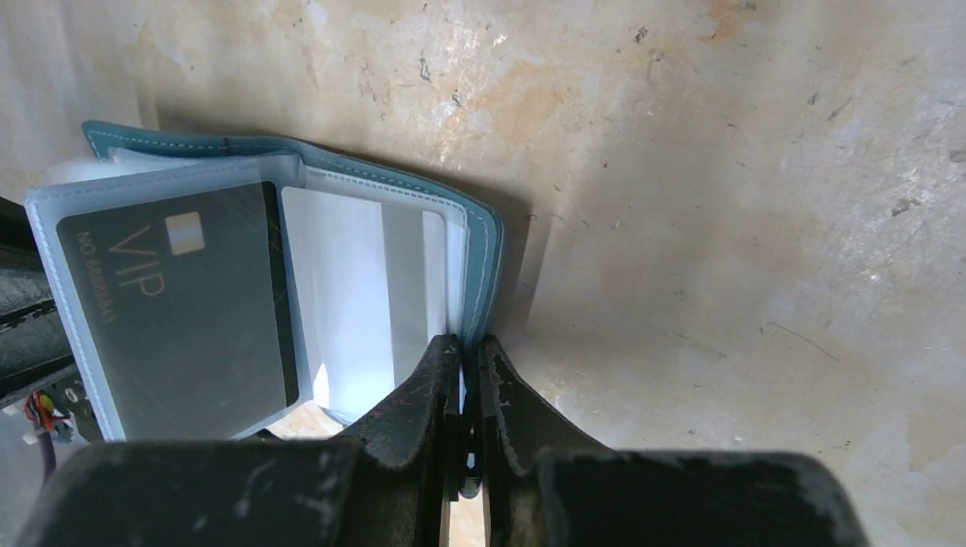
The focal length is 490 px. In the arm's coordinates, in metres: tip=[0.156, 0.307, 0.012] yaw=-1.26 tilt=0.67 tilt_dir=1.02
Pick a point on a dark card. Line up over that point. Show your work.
Dark card: pixel (175, 261)
Where the gripper would land: (476, 339)
Error right in the picture ~ -0.065 m
Error up in the picture ~ 0.029 m
Picture right, in the arm's axes = (cos(yaw), sin(yaw)) = (cos(-1.26), sin(-1.26)) = (0.306, -0.952)
Picture up, in the arm's axes = (-sin(yaw), cos(yaw)) = (0.952, 0.306)
Move = error right * picture right + error up * picture up = -0.065 * (0.306, -0.952) + 0.029 * (0.952, 0.306) = (0.008, 0.071) m
Target = tip + move = (0.156, 0.307) + (0.008, 0.071) = (0.164, 0.378) m
Distance to move = sqrt(0.008**2 + 0.071**2) = 0.071 m
Lined up to begin with (within 0.02 m)? 0.071 >= 0.02, so no
